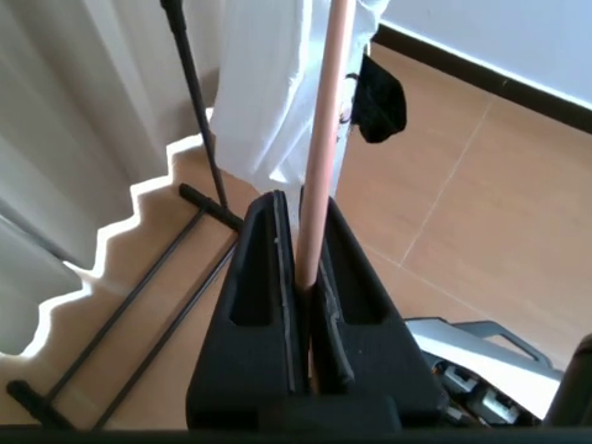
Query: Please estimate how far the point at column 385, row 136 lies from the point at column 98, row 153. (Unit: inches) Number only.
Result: 29.8
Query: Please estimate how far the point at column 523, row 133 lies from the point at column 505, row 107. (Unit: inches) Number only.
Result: 4.9
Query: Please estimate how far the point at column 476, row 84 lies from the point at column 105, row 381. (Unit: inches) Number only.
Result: 63.7
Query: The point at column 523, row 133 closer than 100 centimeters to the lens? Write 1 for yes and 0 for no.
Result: 0
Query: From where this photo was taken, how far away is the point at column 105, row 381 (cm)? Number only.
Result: 104.9
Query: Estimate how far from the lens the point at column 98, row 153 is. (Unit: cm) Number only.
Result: 98.4
